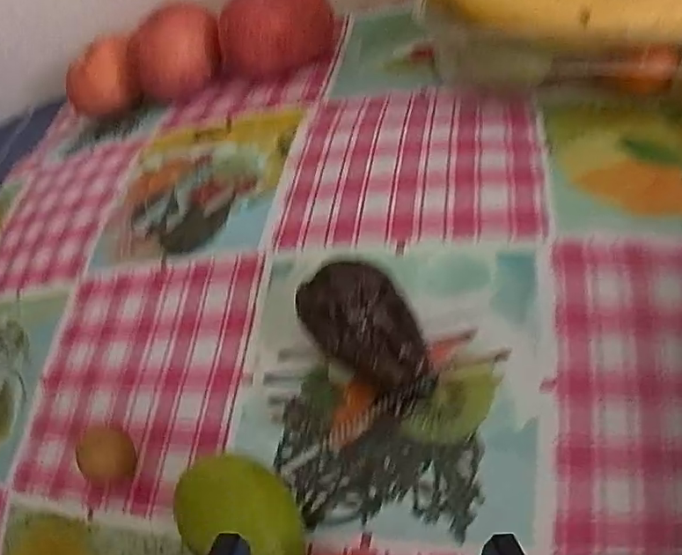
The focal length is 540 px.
Please report the distance between the lens and the surface at (282,400). Tell me briefly.

Around 203 millimeters.

How far does the surface at (210,391) lie from the point of view of this shot? Tell me briefly.

It's roughly 215 millimeters from the lens.

What is the depth value of the surface at (673,527)? Tell me briefly.

It's 133 millimeters away.

Which is nearer to the camera, would you say: the surface at (286,474) or the surface at (491,27)? Tell me briefly.

Closer: the surface at (286,474)

Estimate how far from the lens the surface at (597,456) is. Tell me briefly.

Roughly 156 millimeters from the viewpoint.

How far is the surface at (341,310) from where the picture was taken? Tell me briefly.

About 184 millimeters from the camera.

Report the point-to-point distance between the surface at (210,391) and the surface at (341,310). Tell me briefly.

Somewhere around 71 millimeters.

